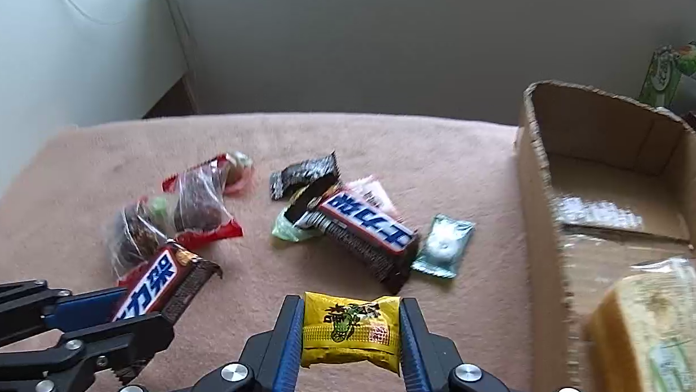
| open cardboard box in frame | yes |
| pixel of the yellow snack packet | column 350, row 327 |
| pale mint packet position in the image | column 443, row 245 |
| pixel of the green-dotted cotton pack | not in this picture |
| small black packet in frame | yes |
